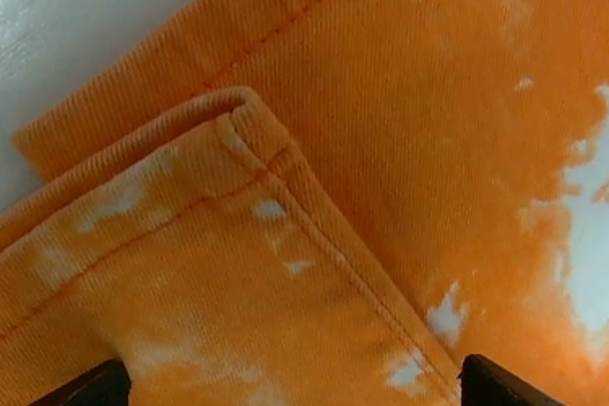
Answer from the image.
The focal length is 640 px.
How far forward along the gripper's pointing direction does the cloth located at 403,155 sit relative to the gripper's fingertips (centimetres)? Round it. ~3 cm
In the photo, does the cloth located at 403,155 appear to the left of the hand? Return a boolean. False
